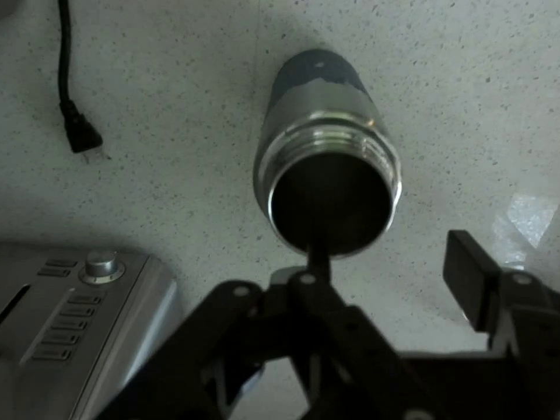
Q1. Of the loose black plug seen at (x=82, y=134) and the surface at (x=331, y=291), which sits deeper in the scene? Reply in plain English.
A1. The loose black plug seen at (x=82, y=134) is deeper.

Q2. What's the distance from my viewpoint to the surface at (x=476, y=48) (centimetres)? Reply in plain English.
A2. Approximately 34.1 centimeters.

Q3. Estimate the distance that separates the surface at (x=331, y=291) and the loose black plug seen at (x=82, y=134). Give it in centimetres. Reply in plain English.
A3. Approximately 30.6 centimeters.

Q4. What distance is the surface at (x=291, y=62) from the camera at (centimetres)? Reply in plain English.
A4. Roughly 32.6 centimeters.

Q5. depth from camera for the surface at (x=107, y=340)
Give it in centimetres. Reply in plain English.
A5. That's 32.2 centimeters.

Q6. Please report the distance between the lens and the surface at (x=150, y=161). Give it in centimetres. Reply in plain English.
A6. Approximately 38.9 centimeters.

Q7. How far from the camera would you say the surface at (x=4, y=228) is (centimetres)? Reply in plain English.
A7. Depth: 42.3 centimeters.

